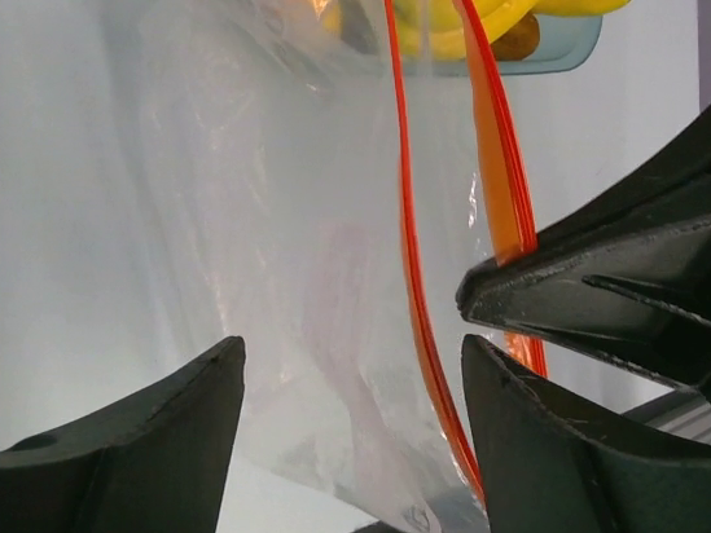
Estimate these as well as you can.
Query: Looking at this photo, what's the depth of the point at 115,22?
a. 32 centimeters
b. 61 centimeters
Result: a. 32 centimeters
Query: Which is the closer of the two, the point at 197,393 or the point at 306,501?
a. the point at 197,393
b. the point at 306,501
Result: a. the point at 197,393
Query: How much deeper does the point at 535,139 sit in the image than the point at 96,236?
a. 22 centimeters
b. 45 centimeters
c. 93 centimeters
d. 191 centimeters
Result: a. 22 centimeters
Query: What distance is there between the point at 197,393 and the point at 115,22?
a. 15 centimeters
b. 30 centimeters
Result: b. 30 centimeters
Query: Using depth, how far is the point at 96,236 from the point at 42,64?
a. 7 centimeters
b. 10 centimeters
c. 21 centimeters
d. 15 centimeters
Result: b. 10 centimeters
